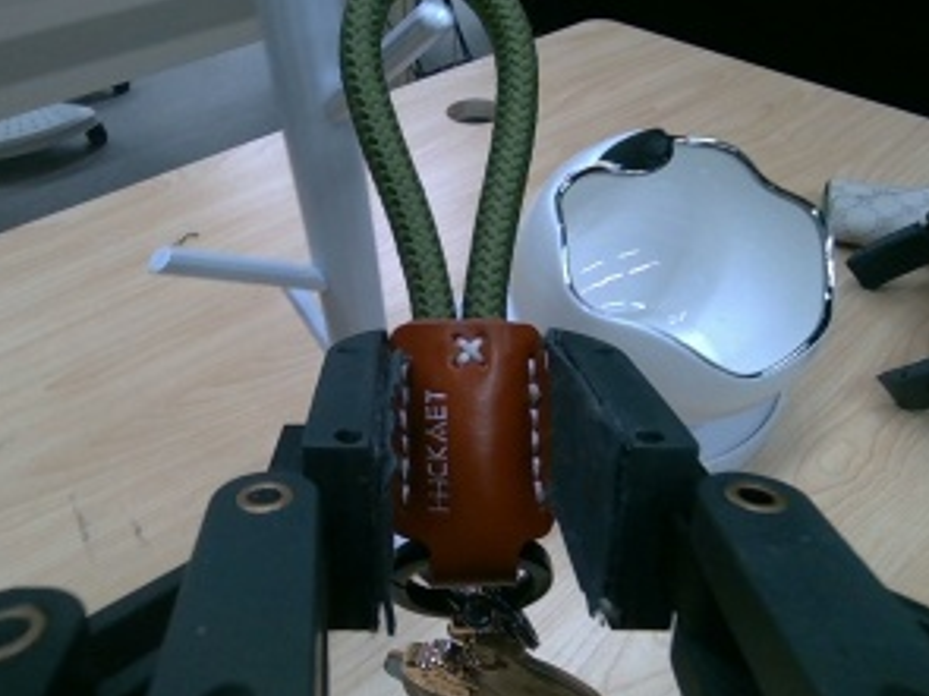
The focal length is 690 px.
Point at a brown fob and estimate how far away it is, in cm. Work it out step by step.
Position in the image: (470, 401)
Opposite edges: (465, 323), (475, 584)
Span in pixels = √((475 − 465)² + (584 − 323)²) = 261 px
Physical span ≈ 3.7 cm
Depth = focal length × physical span ÷ span in pixels = 690 × 3.7 ÷ 261 = 9.8 cm
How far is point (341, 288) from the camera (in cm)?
20.2
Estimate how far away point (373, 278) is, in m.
0.204
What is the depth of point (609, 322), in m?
0.252
